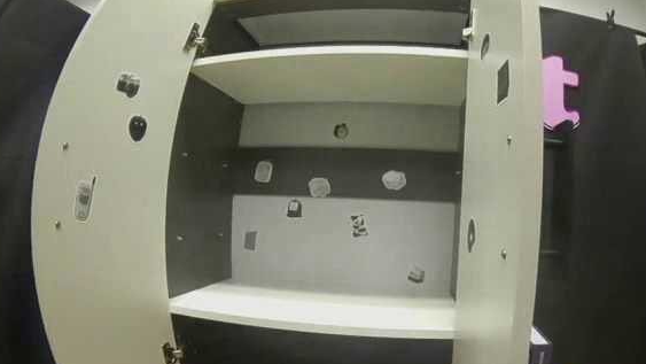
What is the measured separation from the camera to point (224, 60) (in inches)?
24.29

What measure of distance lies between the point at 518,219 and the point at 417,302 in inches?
18.04

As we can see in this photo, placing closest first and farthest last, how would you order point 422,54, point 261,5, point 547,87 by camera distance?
point 422,54 → point 261,5 → point 547,87

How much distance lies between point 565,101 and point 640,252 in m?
0.576

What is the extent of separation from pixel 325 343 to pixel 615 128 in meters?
1.114

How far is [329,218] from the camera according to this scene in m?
0.797

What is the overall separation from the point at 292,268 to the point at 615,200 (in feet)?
3.007

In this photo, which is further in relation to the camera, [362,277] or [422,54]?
[362,277]

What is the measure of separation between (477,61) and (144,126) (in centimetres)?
49.9

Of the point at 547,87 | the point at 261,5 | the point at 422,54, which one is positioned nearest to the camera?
the point at 422,54

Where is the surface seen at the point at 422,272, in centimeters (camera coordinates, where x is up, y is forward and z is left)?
(-22.1, 73.6, -21.0)

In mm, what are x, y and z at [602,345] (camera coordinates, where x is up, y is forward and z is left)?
(-531, 716, -782)

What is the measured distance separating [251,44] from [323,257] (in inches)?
23.54

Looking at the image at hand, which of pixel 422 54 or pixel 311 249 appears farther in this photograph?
pixel 311 249

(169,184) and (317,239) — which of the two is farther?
(317,239)

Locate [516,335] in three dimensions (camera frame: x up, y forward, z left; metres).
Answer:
(-0.128, 0.215, -0.136)

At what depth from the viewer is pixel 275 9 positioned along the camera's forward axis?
0.703m

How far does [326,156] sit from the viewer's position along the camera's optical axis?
2.703ft

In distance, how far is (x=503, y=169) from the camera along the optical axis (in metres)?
0.288

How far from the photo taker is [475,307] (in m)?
0.351

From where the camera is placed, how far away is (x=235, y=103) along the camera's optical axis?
0.838m

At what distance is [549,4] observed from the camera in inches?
38.49

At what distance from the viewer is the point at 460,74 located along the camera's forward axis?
611mm
